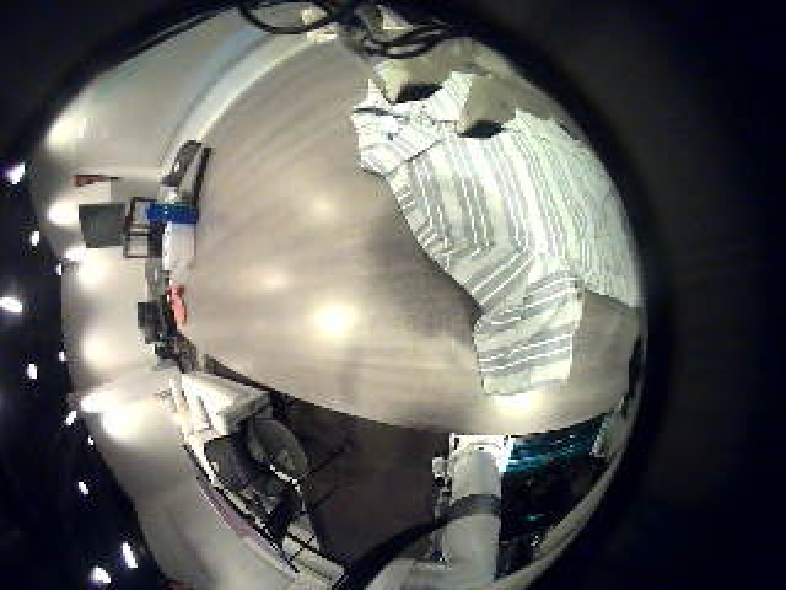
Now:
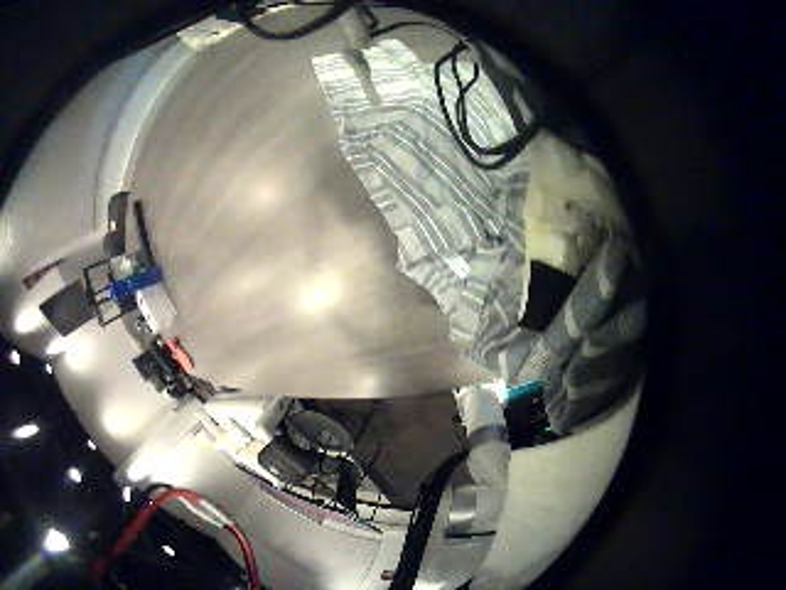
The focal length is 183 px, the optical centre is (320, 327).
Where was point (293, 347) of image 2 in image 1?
[287, 324]
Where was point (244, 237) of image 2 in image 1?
[288, 193]
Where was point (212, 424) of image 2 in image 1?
[180, 396]
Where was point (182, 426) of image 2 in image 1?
[153, 385]
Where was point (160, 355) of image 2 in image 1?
[164, 308]
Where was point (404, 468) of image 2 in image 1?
[348, 520]
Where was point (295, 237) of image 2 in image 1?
[338, 200]
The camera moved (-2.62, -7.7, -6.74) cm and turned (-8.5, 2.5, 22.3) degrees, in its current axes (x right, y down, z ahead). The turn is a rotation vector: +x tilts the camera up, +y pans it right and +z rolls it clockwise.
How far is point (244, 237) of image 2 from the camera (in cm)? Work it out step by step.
Same point in image 1: (288, 193)
Lens distortion: too large to triangulate
Estimated depth ~ 33.2 cm
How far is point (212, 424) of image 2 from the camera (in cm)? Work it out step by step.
Same point in image 1: (180, 396)
Lens distortion: too large to triangulate
Estimated depth ~ 252.7 cm
